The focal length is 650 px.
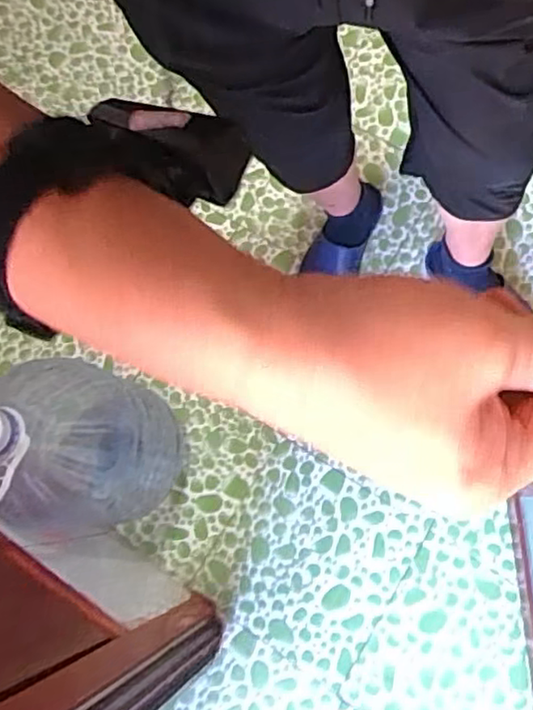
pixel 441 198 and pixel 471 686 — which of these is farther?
pixel 471 686

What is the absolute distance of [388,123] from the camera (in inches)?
48.46

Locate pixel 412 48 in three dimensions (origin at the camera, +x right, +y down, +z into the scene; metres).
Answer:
(0.139, -0.293, 0.589)

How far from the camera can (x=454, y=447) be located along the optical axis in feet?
0.66

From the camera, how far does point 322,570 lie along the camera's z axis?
1.09 meters

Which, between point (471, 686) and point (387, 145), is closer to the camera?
point (471, 686)

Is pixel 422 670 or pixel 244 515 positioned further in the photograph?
pixel 244 515

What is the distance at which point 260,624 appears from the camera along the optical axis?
3.549 feet

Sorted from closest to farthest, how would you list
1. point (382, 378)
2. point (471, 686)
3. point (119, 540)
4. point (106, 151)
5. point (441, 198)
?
point (382, 378) → point (106, 151) → point (441, 198) → point (471, 686) → point (119, 540)

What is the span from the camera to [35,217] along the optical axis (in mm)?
220

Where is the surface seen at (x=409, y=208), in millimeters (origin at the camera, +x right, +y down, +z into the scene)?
(271, -277, 1186)

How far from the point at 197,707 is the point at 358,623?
276mm

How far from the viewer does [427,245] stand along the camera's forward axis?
117.4cm

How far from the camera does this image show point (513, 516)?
40.71 inches

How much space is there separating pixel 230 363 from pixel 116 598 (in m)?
0.99

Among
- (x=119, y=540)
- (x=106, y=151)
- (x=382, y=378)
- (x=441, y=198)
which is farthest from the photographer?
(x=119, y=540)

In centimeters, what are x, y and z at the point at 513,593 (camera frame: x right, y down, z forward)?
(39.2, 37.4, 102.2)

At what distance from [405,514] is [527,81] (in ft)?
2.40

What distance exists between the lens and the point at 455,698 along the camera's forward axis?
3.303 ft

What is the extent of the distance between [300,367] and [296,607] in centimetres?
96.7

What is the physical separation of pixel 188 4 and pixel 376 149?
2.745 ft

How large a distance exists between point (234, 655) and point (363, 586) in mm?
229

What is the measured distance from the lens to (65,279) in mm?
218
